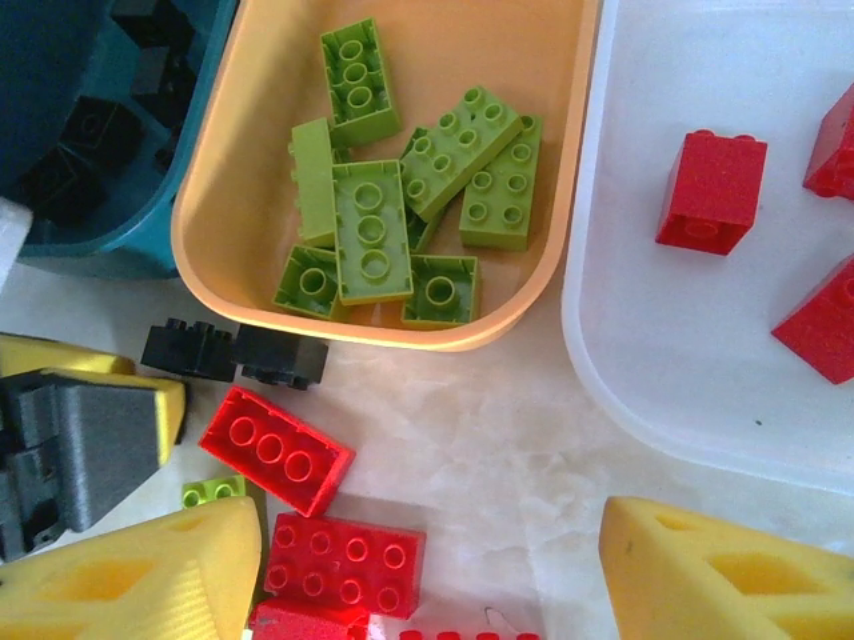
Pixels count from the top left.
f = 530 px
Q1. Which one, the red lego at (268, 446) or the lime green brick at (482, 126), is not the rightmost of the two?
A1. The red lego

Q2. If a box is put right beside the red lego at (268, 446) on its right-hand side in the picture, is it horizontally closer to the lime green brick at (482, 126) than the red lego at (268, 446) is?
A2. Yes

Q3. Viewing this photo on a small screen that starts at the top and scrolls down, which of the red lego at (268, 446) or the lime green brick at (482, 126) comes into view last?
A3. The red lego

